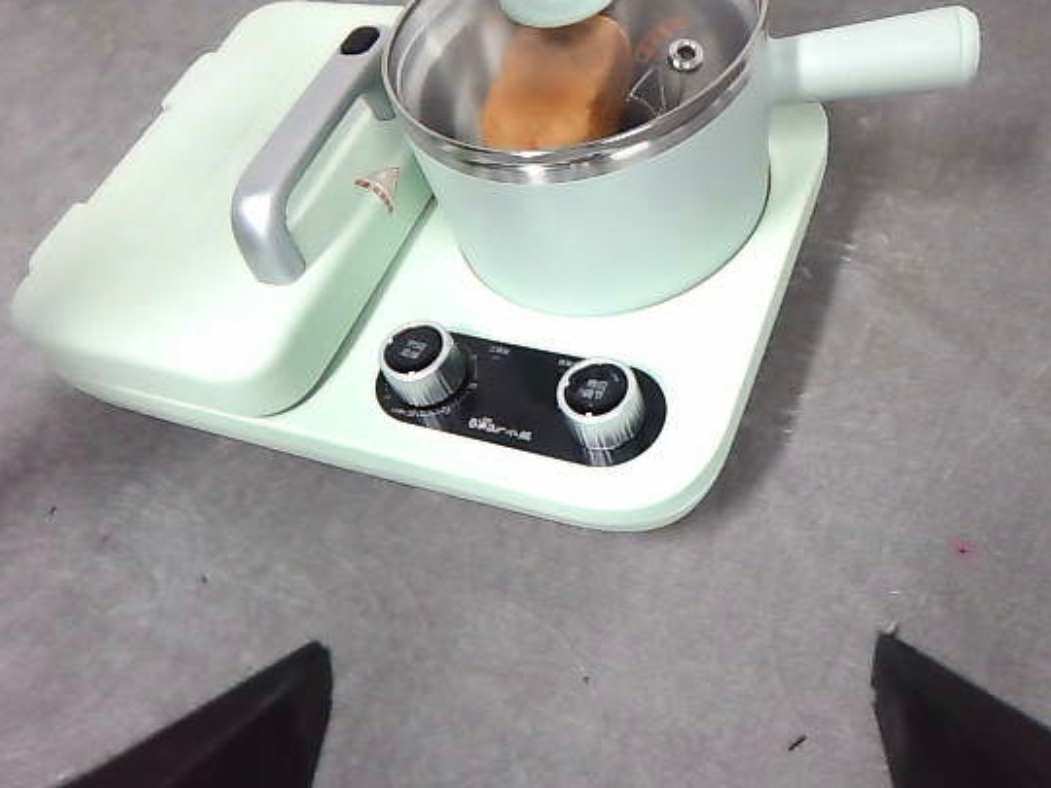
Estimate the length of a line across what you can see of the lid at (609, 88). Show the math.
True span ~ 14.2 cm
Opposite edges: (388, 88), (738, 88)
Span in the image = 738 - 388 = 350 px
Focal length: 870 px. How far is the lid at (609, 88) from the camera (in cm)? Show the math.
Depth = focal length * true span / span in the image = 870 * 14.2 / 350 = 35.3 cm
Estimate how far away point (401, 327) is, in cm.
38.5
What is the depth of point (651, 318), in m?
0.387
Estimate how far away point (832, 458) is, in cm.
39.7
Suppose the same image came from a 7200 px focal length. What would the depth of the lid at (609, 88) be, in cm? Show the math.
Depth = focal length * true span / span in the image = 7200 * 14.2 / 350 = 292.1 cm
